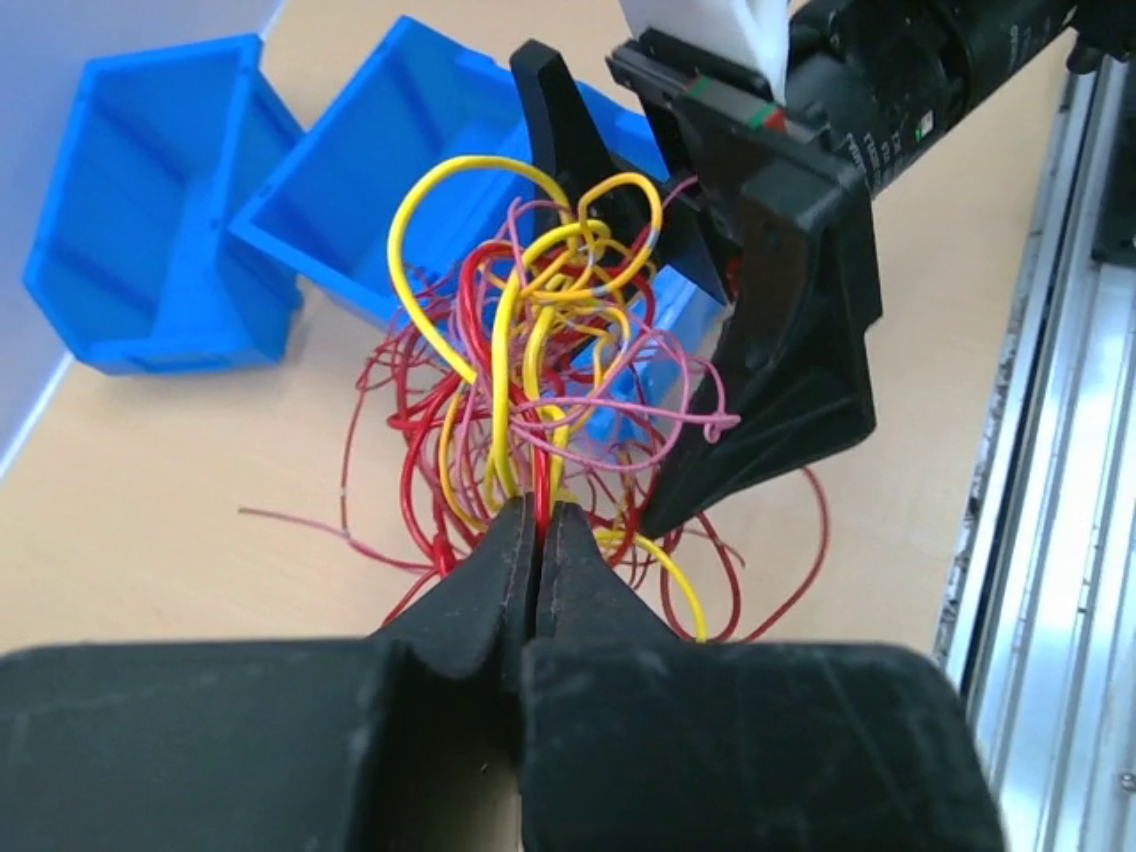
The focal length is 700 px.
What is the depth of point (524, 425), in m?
0.151
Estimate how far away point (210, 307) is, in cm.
58.4
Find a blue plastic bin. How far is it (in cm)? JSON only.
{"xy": [139, 276], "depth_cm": 57.3}
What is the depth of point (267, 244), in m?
0.456
